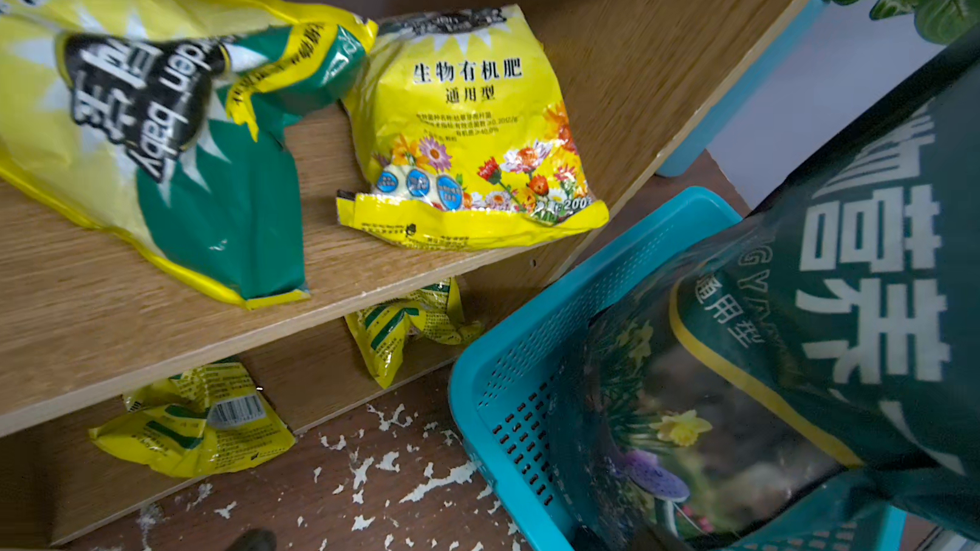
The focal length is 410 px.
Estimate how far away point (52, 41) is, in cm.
10.2
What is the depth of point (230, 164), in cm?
12.8
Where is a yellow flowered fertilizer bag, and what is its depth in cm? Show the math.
Location: (468, 158)
Endpoints: (454, 13), (476, 248)
Apparent span = sqrt((476 - 454)^2 + (248 - 13)^2) = 236 px
Real span ≈ 10.1 cm
Distance = focal length * real span / apparent span = 410 * 10.1 / 236 = 17.5 cm
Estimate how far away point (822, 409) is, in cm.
15.0
